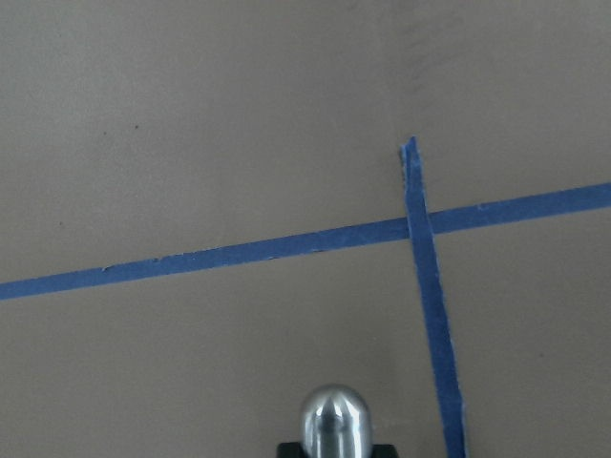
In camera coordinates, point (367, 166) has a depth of 21 cm.
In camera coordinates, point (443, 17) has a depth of 21 cm.
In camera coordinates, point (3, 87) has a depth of 29 cm.
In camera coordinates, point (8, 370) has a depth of 25 cm.
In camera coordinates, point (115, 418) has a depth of 23 cm.
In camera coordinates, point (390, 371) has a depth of 19 cm.
